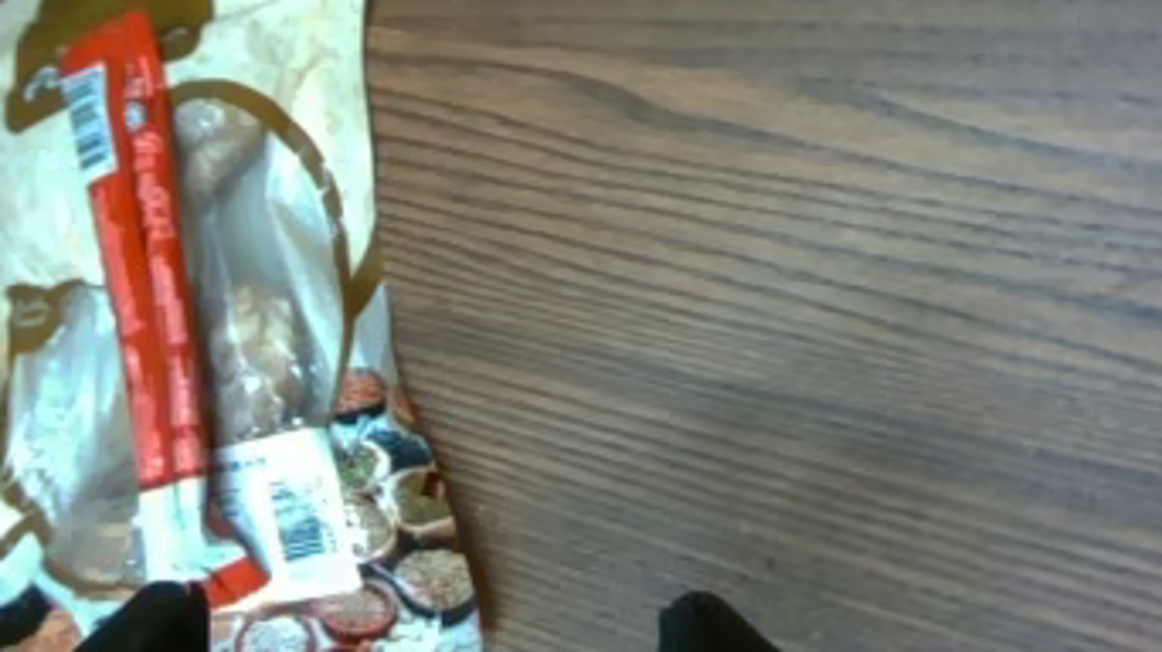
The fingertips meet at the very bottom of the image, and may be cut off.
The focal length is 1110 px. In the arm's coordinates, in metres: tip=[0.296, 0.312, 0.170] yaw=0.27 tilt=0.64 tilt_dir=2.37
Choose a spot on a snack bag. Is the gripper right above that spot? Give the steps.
Snack bag: at (198, 446)
Spot straight below the gripper: (712, 472)
Error right in the picture ≈ -0.118 m
Error up in the picture ≈ 0.005 m
Picture right, in the arm's axes = (cos(yaw), sin(yaw)) = (cos(0.27), sin(0.27)) = (0.964, 0.267)
Picture up, in the arm's axes = (-sin(yaw), cos(yaw)) = (-0.267, 0.964)
Move = error right * picture right + error up * picture up = -0.118 * (0.964, 0.267) + 0.005 * (-0.267, 0.964) = (-0.115, -0.027) m
New position = tip + move = (0.296, 0.312) + (-0.115, -0.027) = (0.181, 0.285) m
Length of the move = sqrt((-0.115)^2 + (-0.027)^2) = 0.118 m
Lined up (within 0.02 m)? 0.118 >= 0.02, so no
